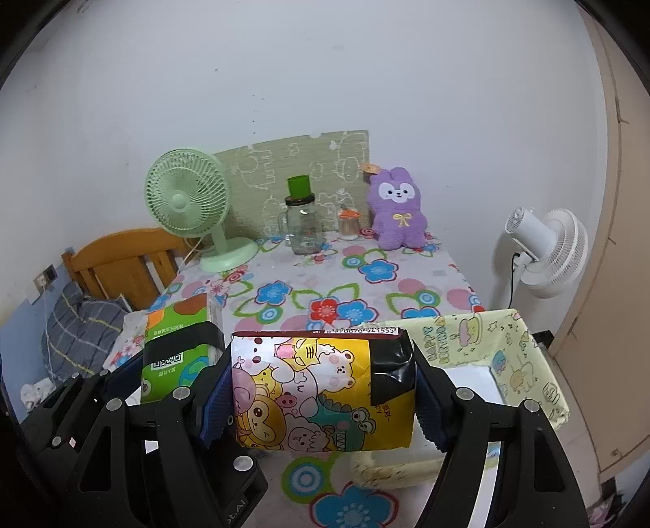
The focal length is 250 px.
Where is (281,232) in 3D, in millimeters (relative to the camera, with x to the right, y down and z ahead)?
(-125, -138, 742)

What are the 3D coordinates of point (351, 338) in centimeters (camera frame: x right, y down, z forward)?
(1.1, 2.3, 9.3)

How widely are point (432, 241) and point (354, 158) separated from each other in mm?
303

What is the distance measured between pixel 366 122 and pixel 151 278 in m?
0.96

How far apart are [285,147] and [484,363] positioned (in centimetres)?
65.4

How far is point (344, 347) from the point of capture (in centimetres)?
9.1

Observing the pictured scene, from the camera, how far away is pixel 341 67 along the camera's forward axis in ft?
1.54

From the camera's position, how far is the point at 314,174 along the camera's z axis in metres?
0.64

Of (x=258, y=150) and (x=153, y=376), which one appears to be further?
(x=258, y=150)

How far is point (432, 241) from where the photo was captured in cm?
60.0

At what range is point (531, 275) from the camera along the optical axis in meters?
0.55

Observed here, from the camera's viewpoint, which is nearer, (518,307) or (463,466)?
(463,466)

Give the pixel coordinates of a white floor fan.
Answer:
(548, 247)

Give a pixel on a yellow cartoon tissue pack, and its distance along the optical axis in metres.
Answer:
(321, 390), 0.086 metres

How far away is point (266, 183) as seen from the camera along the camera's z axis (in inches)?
26.05

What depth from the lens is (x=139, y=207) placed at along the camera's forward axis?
27.28 inches

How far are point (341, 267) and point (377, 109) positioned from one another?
1.403 feet

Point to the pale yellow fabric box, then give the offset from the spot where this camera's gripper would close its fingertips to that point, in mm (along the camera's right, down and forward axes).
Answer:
(523, 365), offset (214, 57, 63)

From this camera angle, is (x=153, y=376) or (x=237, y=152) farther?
(x=237, y=152)

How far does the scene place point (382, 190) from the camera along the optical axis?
0.58 meters
